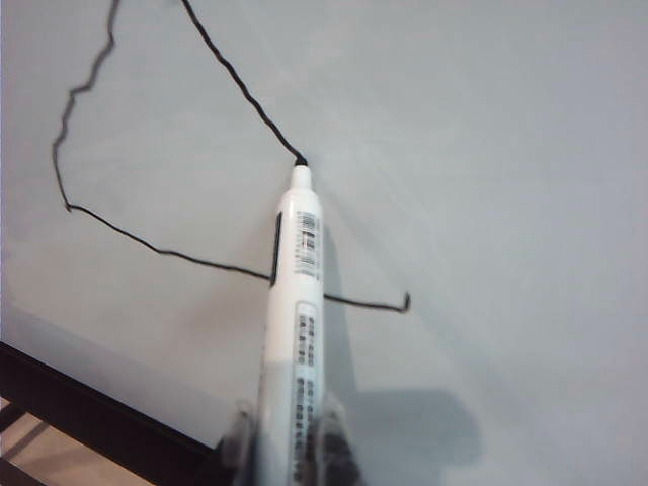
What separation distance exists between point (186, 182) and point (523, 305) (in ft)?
0.48

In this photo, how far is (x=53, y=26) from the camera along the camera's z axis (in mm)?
193

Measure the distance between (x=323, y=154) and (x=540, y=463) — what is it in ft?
0.52

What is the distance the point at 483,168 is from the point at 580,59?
3.8 cm

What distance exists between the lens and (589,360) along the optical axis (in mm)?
159

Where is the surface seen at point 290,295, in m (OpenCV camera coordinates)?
(-0.010, 0.014, 0.120)

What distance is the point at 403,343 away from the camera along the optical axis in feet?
0.64

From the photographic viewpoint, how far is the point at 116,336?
31.2 centimetres

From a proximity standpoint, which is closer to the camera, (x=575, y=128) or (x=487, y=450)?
(x=575, y=128)

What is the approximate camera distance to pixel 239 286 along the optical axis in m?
0.22

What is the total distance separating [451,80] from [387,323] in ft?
0.33

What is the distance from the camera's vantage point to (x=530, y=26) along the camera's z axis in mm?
118

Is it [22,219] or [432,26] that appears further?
[22,219]

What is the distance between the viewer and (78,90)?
205 mm

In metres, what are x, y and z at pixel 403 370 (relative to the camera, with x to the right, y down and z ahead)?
(0.032, 0.057, 0.203)

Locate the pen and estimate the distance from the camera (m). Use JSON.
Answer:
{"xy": [295, 305], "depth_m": 0.118}

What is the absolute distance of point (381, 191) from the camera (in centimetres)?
16.2

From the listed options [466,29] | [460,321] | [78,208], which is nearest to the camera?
[466,29]
